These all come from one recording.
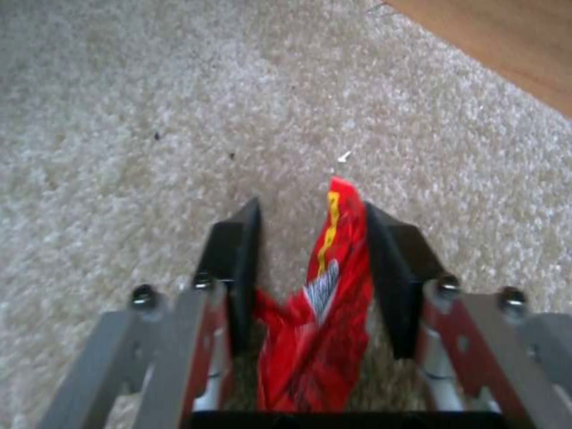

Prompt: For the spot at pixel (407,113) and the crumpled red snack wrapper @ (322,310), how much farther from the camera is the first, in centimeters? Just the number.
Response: 5.6

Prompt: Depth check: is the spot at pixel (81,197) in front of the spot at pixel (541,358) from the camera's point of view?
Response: No.

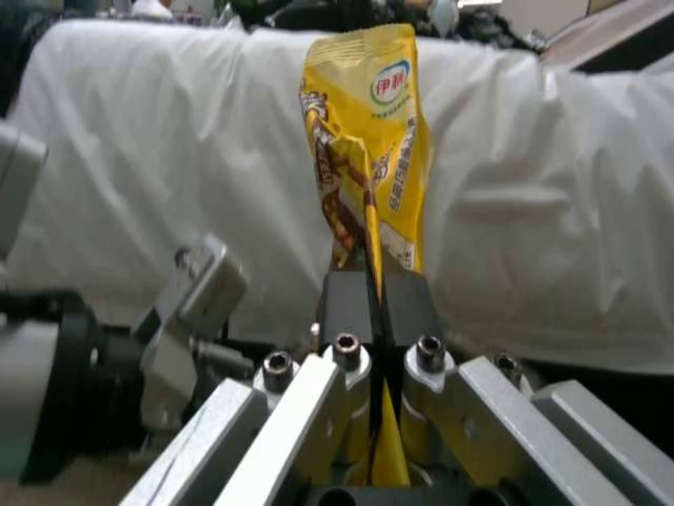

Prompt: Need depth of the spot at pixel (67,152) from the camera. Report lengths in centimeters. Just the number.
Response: 35.4

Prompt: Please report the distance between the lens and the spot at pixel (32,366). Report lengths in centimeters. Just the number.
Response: 18.2

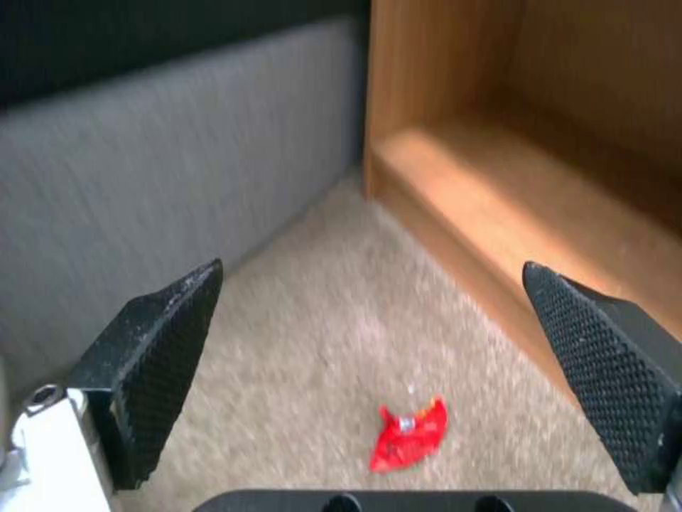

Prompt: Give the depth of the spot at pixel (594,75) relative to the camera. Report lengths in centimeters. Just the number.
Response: 47.3

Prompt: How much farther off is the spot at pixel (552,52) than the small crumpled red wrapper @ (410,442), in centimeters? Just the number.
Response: 18.6

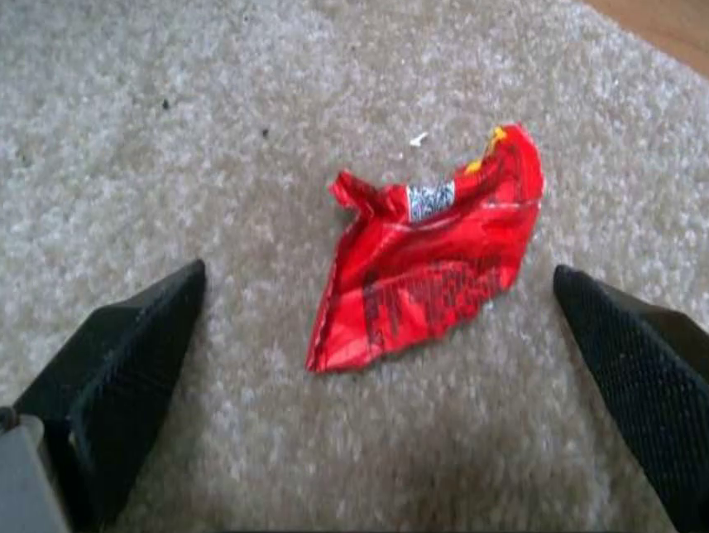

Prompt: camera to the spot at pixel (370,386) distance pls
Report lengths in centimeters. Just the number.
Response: 10.4

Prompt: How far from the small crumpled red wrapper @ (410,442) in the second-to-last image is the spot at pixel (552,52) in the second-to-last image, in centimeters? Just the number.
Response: 46.7

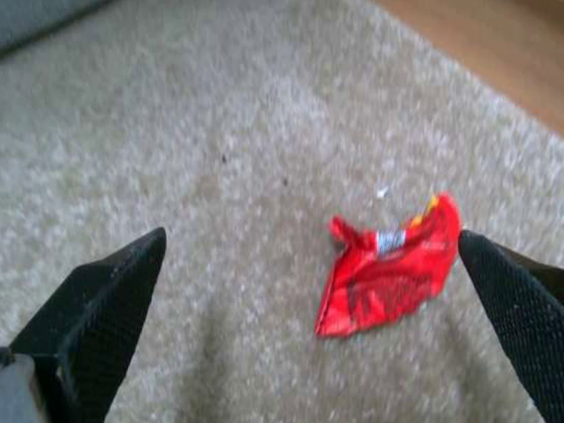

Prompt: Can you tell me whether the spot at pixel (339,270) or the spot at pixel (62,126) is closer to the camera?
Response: spot at pixel (339,270)

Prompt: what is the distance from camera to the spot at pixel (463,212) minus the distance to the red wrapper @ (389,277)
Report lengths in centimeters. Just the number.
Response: 3.1

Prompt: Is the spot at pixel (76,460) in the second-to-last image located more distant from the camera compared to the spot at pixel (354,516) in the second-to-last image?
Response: No.

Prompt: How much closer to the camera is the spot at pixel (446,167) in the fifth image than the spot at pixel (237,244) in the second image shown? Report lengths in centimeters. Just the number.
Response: 14.9

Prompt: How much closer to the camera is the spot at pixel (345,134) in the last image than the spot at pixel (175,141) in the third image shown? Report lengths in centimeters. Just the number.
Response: 8.3

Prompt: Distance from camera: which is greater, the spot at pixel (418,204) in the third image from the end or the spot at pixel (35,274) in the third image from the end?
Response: spot at pixel (418,204) in the third image from the end

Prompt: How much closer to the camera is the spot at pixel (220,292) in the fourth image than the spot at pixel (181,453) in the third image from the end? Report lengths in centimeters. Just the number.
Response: 20.9

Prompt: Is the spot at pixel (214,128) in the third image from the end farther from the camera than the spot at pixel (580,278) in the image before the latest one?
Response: Yes.

